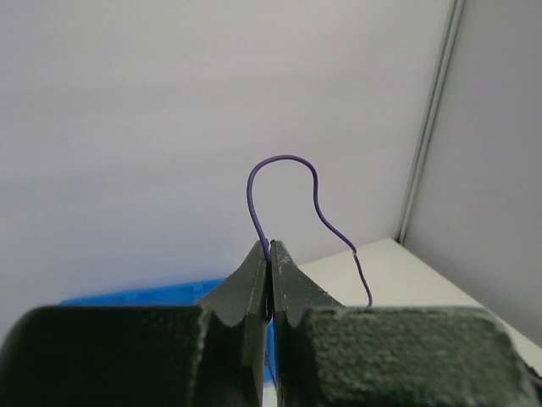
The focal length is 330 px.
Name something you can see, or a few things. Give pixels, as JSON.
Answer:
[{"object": "cable", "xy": [284, 157]}]

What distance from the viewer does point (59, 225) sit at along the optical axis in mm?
676

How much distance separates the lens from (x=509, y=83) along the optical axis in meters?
0.792

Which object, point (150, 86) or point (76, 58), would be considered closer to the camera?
point (76, 58)

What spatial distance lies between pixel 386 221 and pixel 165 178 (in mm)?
767

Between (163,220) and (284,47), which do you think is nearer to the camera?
(284,47)

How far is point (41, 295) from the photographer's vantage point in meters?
0.728

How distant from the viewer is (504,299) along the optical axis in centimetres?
90.1

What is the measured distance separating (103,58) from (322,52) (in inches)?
17.94

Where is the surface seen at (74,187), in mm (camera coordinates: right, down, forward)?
(-395, -42, 654)

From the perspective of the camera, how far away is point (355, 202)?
103.3cm

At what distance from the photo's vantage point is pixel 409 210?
3.765 ft

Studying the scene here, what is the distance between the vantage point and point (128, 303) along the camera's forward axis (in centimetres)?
75.3

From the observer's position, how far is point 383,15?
778 millimetres

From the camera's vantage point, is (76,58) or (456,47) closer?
(76,58)

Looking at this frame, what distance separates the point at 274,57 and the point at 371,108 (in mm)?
320

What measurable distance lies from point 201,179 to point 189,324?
0.756 m

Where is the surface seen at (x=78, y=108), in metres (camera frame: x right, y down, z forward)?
(-0.353, -0.182, 0.597)
